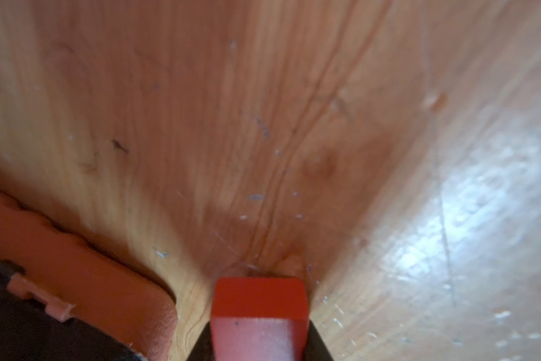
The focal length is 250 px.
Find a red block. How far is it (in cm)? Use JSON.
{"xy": [259, 307], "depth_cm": 7.5}
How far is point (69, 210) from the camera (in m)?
0.116
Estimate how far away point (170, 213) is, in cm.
9.3
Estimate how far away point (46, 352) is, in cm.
8.5
